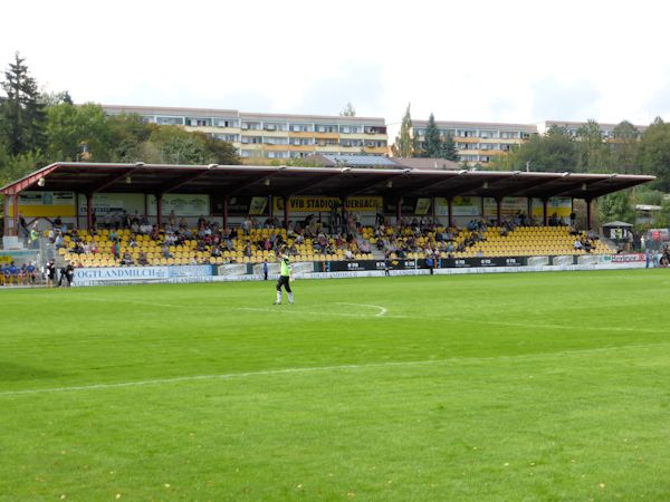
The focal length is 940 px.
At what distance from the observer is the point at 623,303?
3030cm

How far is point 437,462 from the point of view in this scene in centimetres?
896

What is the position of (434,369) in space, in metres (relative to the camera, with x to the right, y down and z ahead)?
(1.62, 1.93, 15.21)

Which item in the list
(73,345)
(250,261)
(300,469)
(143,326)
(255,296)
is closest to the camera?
(300,469)

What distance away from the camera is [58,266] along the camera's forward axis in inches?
2168

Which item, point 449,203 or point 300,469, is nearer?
point 300,469

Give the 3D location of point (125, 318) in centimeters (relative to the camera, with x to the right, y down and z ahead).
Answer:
(-614, 198, 2750)

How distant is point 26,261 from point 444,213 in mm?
35129

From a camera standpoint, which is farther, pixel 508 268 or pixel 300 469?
pixel 508 268

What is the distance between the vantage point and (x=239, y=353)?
59.5 ft

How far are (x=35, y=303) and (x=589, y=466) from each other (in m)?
30.3

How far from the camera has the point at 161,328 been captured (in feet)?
78.1

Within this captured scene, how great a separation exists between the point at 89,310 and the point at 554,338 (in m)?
17.1

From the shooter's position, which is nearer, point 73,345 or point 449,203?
point 73,345

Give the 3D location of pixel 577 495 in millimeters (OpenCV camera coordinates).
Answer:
(2026, 2044, 7816)

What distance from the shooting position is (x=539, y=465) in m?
8.73

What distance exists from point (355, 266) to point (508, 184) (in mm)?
17939

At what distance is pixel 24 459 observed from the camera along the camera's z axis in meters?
9.37

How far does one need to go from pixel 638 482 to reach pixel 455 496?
1.66 m

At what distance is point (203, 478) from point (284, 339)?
11.9 meters

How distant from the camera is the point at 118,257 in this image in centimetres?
5694

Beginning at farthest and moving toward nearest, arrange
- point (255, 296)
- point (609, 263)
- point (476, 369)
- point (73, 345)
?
1. point (609, 263)
2. point (255, 296)
3. point (73, 345)
4. point (476, 369)

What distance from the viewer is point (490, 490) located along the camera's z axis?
8023 millimetres
